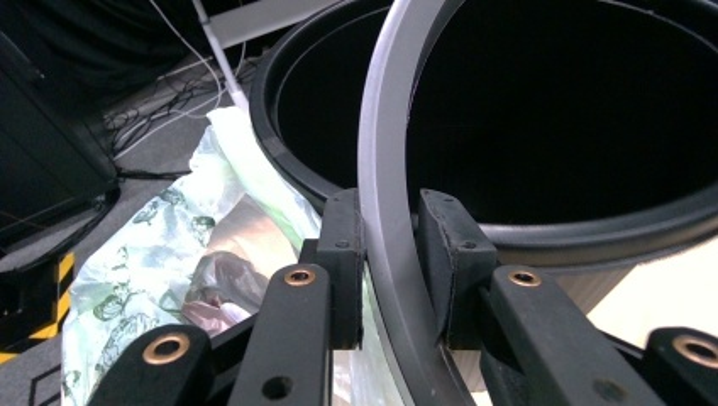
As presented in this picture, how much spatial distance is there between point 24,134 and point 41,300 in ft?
1.798

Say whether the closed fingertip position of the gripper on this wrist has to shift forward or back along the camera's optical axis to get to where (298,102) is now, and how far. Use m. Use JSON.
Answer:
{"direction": "forward", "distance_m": 0.130}

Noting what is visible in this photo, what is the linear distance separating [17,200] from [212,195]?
1.465 m

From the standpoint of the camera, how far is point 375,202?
0.298 ft

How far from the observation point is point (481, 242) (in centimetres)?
7.6

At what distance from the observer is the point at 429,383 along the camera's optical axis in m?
0.075

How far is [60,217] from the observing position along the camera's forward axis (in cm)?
139.9

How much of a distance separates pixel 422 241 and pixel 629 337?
36.0 cm

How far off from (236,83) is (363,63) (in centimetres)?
171.9

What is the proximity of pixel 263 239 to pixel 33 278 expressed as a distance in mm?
1453

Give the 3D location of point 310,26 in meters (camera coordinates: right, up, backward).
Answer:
(-0.032, 0.118, -0.245)

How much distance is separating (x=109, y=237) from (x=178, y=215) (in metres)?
1.369

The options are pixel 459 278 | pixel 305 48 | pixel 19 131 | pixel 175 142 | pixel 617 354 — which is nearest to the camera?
pixel 617 354

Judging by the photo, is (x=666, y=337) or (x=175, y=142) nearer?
(x=666, y=337)

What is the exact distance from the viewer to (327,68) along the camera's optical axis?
265 millimetres

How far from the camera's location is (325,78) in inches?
10.48

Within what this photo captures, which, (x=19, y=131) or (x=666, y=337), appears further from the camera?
(x=19, y=131)

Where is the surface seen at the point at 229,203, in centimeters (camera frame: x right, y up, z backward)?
(-10.2, 0.0, -28.9)

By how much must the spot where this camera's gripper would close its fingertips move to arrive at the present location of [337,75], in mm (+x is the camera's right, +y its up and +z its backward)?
(-25, 103, -160)

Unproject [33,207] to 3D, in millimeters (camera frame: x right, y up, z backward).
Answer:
(-1179, -14, -1319)

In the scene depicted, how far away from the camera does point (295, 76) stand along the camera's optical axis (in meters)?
0.239

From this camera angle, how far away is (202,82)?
2.002m

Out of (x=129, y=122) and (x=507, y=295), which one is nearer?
(x=507, y=295)

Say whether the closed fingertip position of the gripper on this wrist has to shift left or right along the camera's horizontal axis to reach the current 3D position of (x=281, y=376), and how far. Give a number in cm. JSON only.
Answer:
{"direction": "left", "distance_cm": 2.0}

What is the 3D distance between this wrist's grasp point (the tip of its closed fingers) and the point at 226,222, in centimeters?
21.2

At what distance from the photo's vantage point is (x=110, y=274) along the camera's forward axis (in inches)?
9.26

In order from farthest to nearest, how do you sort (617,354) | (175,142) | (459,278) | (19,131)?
(175,142), (19,131), (459,278), (617,354)
